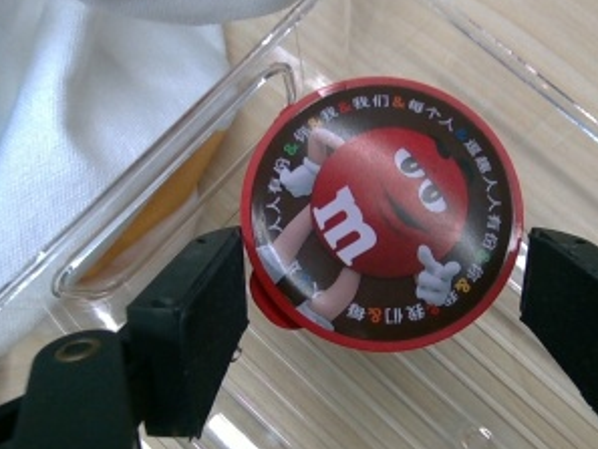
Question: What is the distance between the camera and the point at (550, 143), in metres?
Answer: Looks like 0.179 m.

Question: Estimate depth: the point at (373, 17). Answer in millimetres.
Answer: 198 mm or so.

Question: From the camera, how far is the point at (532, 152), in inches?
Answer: 7.0 in from the camera.

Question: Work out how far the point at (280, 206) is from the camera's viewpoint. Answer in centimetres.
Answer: Roughly 8.7 cm.

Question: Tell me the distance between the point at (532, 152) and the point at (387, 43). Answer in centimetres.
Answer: Around 8.0 cm, point to point.

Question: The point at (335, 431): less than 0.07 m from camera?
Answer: No

